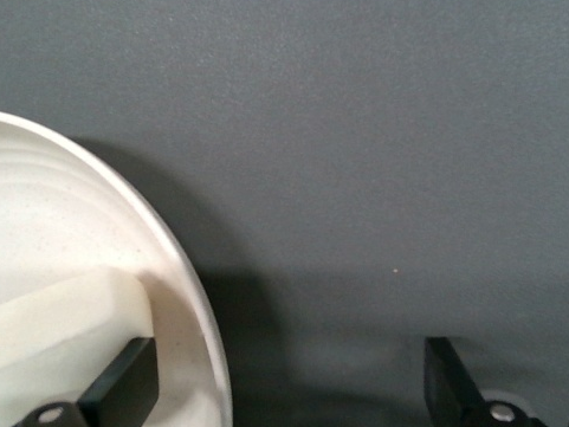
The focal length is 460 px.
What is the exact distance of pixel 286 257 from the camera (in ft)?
0.509

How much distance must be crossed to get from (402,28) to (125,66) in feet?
0.317

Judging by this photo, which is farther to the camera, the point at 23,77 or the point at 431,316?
the point at 23,77

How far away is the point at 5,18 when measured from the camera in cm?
17.5

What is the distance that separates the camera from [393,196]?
143 mm

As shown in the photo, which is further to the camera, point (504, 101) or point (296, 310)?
point (296, 310)

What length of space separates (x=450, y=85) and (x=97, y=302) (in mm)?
129

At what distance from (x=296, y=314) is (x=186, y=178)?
0.198ft

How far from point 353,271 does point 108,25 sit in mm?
122

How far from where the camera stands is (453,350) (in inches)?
5.35

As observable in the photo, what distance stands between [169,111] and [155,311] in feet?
0.234

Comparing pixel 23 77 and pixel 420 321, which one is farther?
pixel 23 77

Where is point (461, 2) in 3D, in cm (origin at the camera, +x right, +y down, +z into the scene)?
(5.3, -6.3, 13.0)

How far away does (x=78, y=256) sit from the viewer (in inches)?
6.89

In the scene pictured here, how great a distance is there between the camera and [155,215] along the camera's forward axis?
149 millimetres

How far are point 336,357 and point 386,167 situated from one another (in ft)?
0.215

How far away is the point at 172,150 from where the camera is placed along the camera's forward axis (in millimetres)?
162

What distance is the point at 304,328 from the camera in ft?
0.513

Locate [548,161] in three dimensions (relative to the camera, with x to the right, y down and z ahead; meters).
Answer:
(0.077, -0.015, 0.129)

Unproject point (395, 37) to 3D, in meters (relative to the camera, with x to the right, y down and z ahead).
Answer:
(0.034, -0.054, 0.136)

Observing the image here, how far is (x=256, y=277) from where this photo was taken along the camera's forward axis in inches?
6.27
